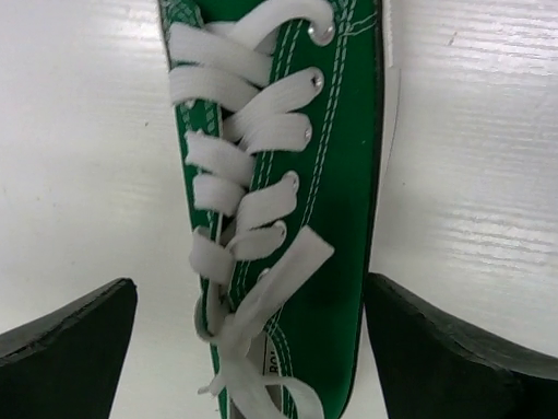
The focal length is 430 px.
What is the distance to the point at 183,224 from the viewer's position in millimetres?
222

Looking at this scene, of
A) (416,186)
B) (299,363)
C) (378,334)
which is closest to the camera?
(378,334)

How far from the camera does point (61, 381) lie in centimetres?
9.2

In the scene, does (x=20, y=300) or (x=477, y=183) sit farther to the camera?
(x=20, y=300)

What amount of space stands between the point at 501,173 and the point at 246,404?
5.46 inches

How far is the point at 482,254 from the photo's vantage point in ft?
0.639

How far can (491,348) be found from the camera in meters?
0.083

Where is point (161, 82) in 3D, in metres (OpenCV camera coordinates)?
(-0.055, -0.059, 0.203)

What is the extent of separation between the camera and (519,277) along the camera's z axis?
194 mm

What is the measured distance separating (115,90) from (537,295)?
219mm

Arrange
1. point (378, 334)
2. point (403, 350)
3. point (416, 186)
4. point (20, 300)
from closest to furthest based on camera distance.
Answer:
point (403, 350)
point (378, 334)
point (416, 186)
point (20, 300)

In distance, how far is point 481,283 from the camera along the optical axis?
19.9 centimetres

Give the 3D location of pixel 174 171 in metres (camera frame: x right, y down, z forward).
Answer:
(-0.052, -0.019, 0.214)

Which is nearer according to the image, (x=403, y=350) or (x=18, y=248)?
(x=403, y=350)

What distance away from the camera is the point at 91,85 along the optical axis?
0.690 feet

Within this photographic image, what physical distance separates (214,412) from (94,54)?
210 mm

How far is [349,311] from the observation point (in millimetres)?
171

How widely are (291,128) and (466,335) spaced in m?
0.089

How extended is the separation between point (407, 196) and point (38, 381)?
0.520 ft

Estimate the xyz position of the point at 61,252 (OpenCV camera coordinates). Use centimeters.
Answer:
(-12.6, 2.5, 24.4)

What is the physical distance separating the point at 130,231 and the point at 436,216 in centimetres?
15.4

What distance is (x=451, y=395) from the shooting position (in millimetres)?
82
